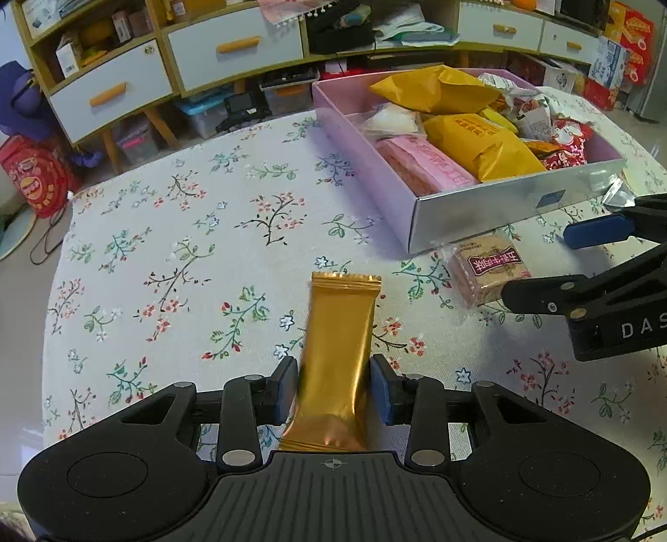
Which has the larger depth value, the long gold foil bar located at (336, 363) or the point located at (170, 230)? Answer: Checking the long gold foil bar located at (336, 363) against the point located at (170, 230), the farther from the camera turns out to be the point located at (170, 230).
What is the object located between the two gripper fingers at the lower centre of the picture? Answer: It is a long bar in a shiny gold wrapper.
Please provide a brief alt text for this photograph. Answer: Robot gripper around a gold-wrapped bar on a floral tablecloth
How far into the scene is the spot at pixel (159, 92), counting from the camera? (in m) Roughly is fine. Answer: Along the camera's viewing axis, the spot at pixel (159, 92) is 0.72 m out.
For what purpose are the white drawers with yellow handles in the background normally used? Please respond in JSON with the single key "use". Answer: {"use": "storing household items"}
